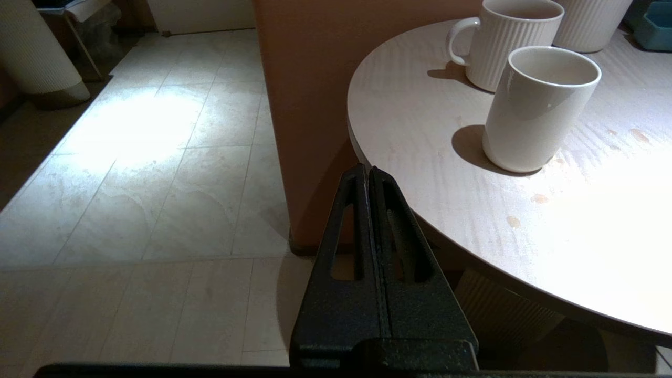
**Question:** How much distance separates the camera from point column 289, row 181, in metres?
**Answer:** 0.992 metres

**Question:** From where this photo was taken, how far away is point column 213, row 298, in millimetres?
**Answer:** 1074 millimetres

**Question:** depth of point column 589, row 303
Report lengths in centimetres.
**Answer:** 26.2 centimetres

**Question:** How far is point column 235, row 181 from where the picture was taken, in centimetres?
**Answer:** 141.4 centimetres

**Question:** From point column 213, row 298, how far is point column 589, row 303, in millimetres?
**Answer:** 1031 millimetres

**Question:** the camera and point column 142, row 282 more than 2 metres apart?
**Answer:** No

